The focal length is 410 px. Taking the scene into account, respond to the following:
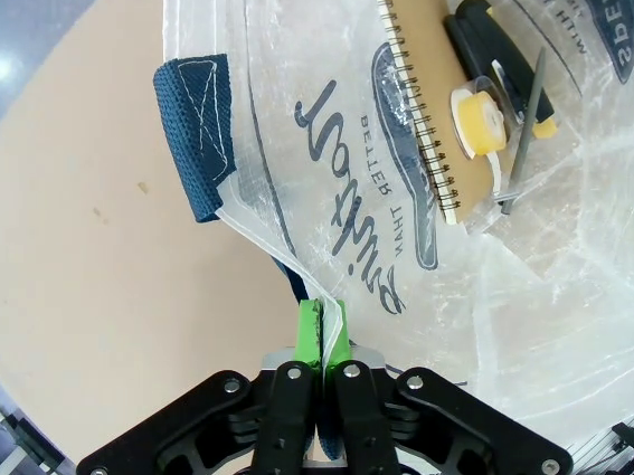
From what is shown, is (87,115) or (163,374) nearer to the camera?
(87,115)

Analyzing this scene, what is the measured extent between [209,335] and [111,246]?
0.437 ft

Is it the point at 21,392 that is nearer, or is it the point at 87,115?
the point at 87,115

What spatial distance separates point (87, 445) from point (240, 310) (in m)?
0.310

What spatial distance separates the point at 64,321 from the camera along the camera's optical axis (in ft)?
1.273

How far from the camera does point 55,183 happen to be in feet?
1.179

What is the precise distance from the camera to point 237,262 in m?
0.369

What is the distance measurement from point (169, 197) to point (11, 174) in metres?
0.206

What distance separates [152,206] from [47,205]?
131 mm

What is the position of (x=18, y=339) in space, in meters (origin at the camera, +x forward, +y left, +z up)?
(0.397, 0.373, -0.127)

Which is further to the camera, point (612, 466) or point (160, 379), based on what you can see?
point (612, 466)

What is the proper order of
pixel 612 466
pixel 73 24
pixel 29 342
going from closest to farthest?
1. pixel 73 24
2. pixel 29 342
3. pixel 612 466

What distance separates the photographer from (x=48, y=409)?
0.415 metres

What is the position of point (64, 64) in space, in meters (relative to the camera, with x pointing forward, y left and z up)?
(0.335, 0.263, 0.177)

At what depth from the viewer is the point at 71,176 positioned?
358 millimetres

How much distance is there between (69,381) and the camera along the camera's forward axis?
404mm

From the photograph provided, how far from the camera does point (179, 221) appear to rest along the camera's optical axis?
36.4 centimetres

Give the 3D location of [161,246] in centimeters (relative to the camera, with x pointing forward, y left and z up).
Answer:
(36.9, 14.8, -0.9)

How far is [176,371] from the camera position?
39.3 cm

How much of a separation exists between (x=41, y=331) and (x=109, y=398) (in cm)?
11.2

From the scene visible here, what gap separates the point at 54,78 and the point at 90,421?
40.0 centimetres

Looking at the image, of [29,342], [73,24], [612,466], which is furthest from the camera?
[612,466]

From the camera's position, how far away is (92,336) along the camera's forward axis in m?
0.390
